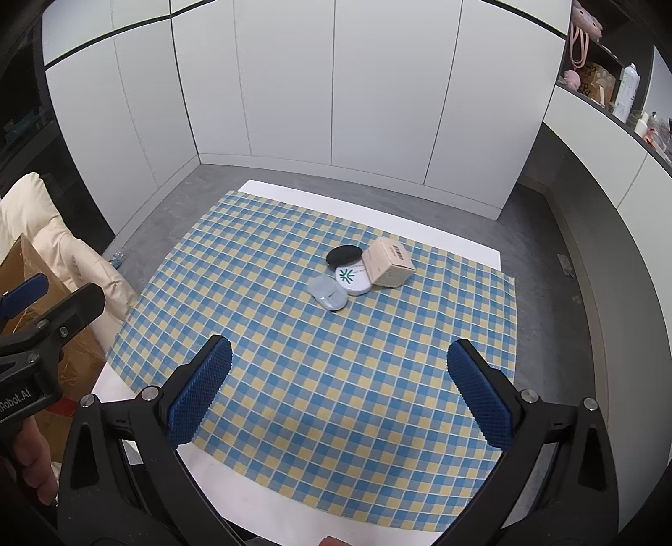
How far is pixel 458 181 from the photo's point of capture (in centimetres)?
108.5

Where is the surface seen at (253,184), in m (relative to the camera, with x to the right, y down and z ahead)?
(-0.180, -0.176, 0.521)

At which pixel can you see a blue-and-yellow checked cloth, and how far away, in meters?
(336, 378), 0.291 meters

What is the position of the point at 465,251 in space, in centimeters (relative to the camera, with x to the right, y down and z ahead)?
(23.0, -2.4, 42.0)

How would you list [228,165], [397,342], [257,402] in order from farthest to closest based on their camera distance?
[228,165]
[397,342]
[257,402]

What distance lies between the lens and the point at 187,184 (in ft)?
4.251

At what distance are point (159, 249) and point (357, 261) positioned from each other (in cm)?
106.4

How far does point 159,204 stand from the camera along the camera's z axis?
119.6 cm

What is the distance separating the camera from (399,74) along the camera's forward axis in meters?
0.786

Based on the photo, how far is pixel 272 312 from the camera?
341mm

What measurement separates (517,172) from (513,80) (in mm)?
445

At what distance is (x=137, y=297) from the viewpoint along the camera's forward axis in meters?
0.353

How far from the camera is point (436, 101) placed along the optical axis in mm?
831

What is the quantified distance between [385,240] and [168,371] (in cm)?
35.3

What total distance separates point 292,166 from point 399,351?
48.02 inches

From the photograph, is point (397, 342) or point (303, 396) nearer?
point (303, 396)

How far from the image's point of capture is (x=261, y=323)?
0.330 metres

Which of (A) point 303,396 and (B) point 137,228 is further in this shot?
(B) point 137,228
